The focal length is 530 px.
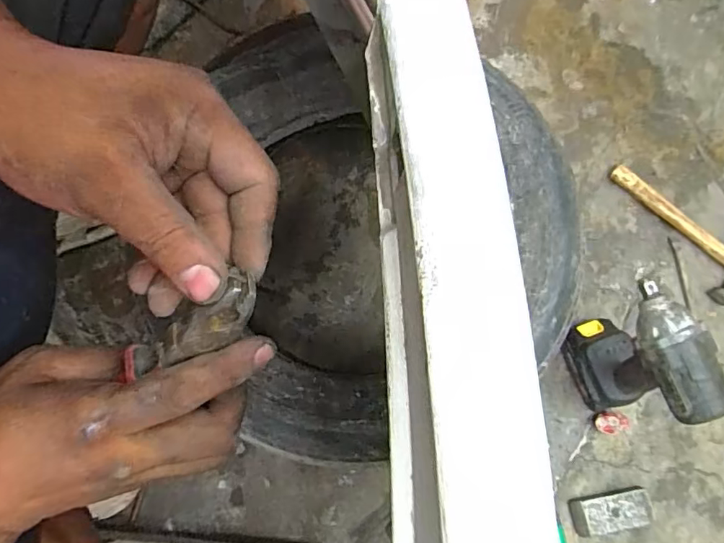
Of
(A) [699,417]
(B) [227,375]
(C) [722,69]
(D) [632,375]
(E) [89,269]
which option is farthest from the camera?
(C) [722,69]

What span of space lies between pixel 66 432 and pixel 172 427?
0.05 meters

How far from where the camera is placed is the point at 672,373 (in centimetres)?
52.6

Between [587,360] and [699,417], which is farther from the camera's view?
[587,360]

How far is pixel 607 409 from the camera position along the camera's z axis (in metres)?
0.70

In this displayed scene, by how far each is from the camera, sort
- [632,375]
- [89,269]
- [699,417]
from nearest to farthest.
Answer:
[699,417], [632,375], [89,269]

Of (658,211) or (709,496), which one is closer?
(709,496)

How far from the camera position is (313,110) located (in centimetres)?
70.5

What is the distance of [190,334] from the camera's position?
0.25m

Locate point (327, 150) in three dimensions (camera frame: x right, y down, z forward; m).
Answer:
(-0.052, -0.186, 0.806)

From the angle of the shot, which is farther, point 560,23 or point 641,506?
point 560,23

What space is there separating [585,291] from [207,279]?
0.67 metres

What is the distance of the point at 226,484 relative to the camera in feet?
2.30

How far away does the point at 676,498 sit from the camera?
0.70 meters

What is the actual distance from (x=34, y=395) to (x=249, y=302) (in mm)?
120

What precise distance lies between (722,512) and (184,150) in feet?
2.64

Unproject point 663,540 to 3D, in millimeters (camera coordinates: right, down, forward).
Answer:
(388, 347, 681)

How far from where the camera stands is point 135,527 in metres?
0.68

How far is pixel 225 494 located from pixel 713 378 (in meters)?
0.59

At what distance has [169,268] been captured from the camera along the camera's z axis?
219mm

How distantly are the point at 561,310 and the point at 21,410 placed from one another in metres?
0.49

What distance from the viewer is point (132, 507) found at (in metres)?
0.68

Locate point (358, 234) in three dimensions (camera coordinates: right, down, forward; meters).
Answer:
(-0.005, -0.054, 0.778)
